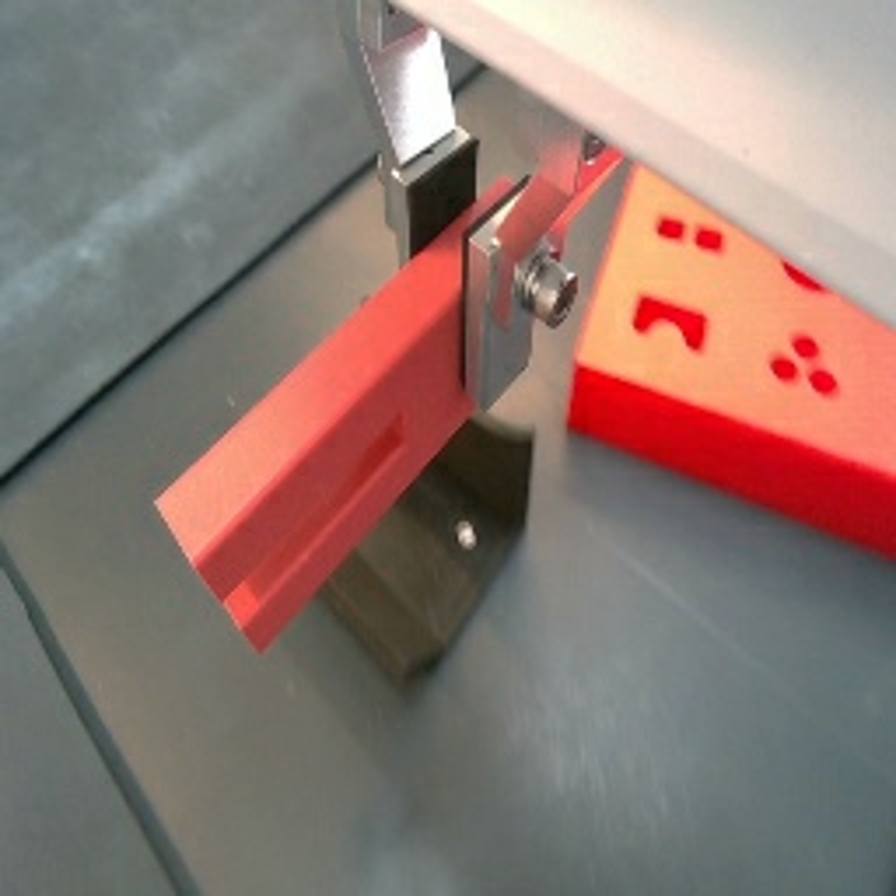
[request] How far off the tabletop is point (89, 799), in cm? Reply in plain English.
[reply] Its height is 1.8cm.
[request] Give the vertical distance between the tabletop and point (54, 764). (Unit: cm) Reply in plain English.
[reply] Its height is 2.2cm.
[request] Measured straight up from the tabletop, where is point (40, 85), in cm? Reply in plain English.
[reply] Its height is 11.2cm.
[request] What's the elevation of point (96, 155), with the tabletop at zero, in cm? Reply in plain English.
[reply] It's 8.0cm up.
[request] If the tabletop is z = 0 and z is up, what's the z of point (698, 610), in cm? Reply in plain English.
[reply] Its height is 0.0cm.
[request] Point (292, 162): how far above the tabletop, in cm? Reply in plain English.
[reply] Its height is 2.9cm.
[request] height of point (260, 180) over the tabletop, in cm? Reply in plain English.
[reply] It's 3.2cm up.
